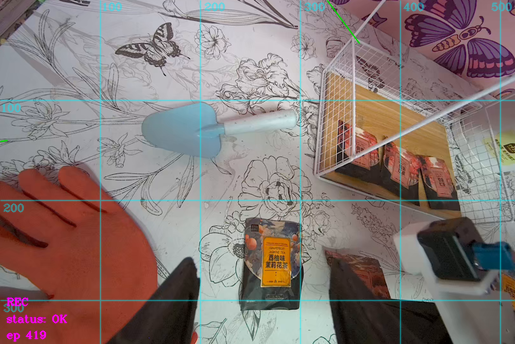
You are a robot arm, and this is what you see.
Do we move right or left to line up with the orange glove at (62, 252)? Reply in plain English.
Left, no doubt.
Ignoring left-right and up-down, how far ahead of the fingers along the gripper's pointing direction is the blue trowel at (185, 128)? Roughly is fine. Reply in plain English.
About 0.19 m, forward only.
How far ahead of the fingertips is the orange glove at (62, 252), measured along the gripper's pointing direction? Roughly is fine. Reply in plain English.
Looks like 0.07 m.
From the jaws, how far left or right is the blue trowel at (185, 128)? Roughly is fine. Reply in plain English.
For the blue trowel at (185, 128): 0.10 m left.
